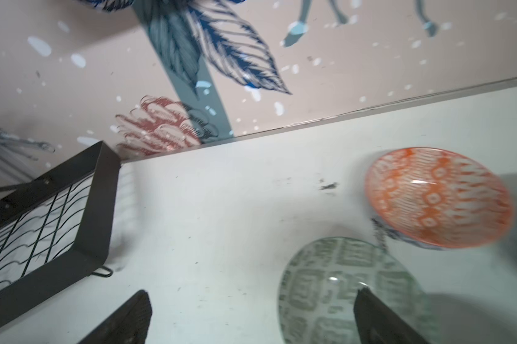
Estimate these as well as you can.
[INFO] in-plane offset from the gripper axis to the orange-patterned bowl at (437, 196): Right by 8.8 in / down by 1.5 in.
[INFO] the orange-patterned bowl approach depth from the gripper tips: 5.9 in.
